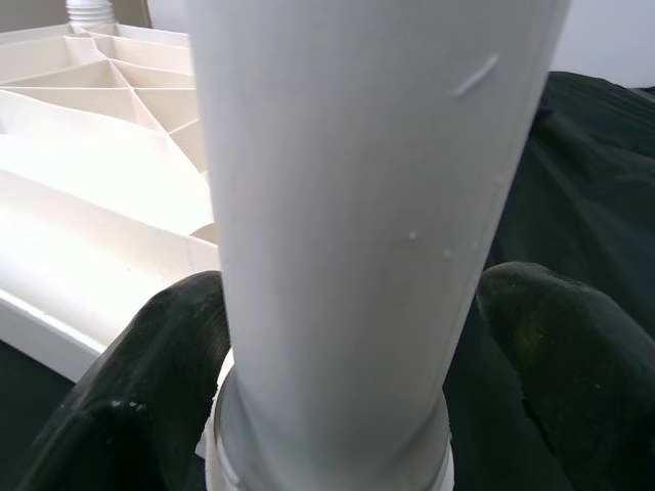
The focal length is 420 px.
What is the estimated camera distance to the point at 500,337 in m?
0.09

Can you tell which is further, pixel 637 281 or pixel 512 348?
pixel 637 281

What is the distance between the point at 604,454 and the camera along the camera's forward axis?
6.0 centimetres

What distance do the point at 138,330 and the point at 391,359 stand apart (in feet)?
0.13

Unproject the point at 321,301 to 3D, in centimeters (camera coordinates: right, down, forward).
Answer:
(-0.1, 0.8, 5.3)

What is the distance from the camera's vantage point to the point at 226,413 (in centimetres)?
7.5

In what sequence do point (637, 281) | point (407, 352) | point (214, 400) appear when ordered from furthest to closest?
point (637, 281), point (214, 400), point (407, 352)

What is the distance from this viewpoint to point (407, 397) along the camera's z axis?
61 mm

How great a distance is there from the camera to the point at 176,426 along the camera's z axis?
6.3 cm

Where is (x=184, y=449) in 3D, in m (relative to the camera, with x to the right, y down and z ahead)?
(-0.022, 0.033, 0.065)

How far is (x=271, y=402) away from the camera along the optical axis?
64 mm

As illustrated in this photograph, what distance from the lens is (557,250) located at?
0.25 m

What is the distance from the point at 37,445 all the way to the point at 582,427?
7.8 cm

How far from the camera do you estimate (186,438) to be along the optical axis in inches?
2.59

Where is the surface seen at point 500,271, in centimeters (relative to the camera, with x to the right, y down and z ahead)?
(3.9, 0.7, 9.2)

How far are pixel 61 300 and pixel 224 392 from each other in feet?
0.42

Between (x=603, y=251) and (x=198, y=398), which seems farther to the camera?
(x=603, y=251)

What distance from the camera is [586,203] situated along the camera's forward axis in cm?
29.8

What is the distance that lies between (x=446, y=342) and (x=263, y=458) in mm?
37

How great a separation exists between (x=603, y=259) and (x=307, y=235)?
254 millimetres

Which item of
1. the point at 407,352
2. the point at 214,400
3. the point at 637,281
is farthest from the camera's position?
the point at 637,281

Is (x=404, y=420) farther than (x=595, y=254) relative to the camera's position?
No

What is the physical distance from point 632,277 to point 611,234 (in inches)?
1.82
